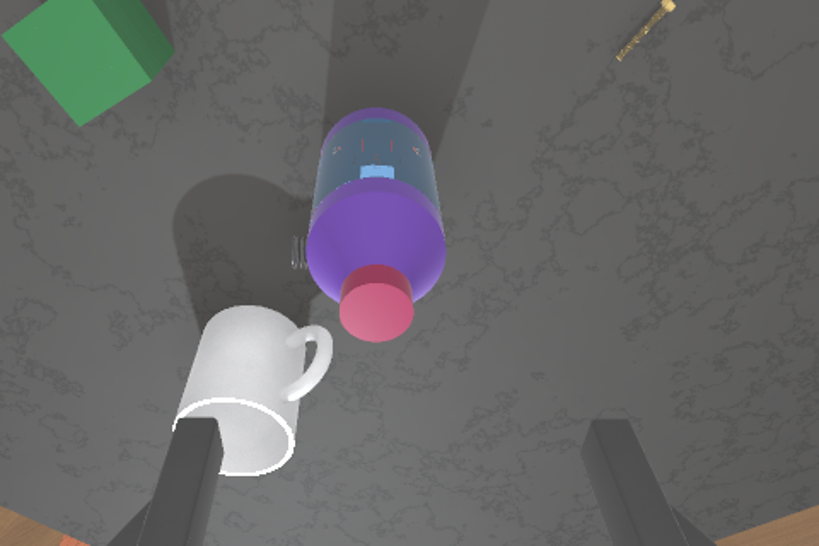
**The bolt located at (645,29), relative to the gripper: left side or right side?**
Right

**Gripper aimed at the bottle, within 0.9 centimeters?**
No

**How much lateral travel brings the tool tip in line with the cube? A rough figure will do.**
Left by 13 centimeters

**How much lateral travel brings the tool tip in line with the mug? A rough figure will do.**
Left by 7 centimeters

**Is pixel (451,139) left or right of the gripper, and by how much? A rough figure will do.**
Right by 4 centimeters

